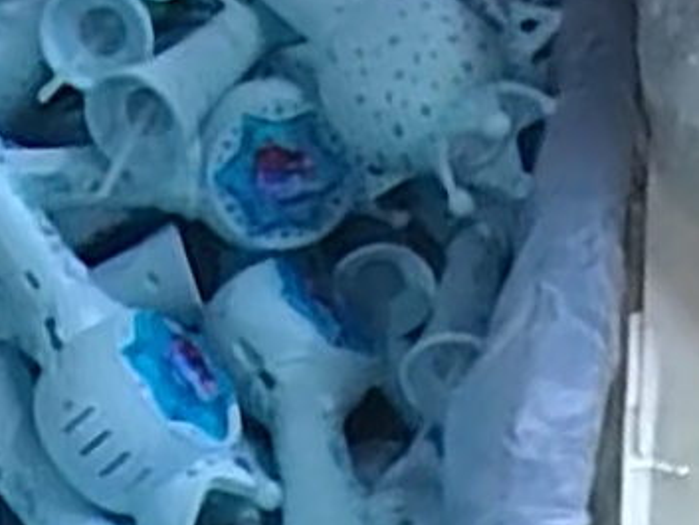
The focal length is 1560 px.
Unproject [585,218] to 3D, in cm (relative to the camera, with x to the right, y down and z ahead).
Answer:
(8.2, -1.5, 54.4)

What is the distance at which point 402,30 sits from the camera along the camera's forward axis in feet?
2.13

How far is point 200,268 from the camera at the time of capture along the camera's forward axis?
716mm

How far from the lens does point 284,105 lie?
69.6cm

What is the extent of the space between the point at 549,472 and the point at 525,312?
0.248 ft

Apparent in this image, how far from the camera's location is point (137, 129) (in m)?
0.68

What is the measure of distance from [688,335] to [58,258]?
25.7cm

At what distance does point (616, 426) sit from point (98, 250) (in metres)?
0.31

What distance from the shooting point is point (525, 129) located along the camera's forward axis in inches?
25.79

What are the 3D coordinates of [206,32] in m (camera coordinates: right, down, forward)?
(-0.066, -0.106, 0.719)

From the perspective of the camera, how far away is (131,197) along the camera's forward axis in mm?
690

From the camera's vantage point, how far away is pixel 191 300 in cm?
69.5

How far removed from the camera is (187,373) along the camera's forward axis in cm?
60.5

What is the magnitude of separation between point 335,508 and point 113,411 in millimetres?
94

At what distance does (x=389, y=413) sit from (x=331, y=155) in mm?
120

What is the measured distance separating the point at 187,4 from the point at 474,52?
0.15 metres

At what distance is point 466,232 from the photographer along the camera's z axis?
0.76 meters

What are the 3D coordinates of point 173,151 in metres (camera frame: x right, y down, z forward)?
(-0.078, -0.049, 0.692)
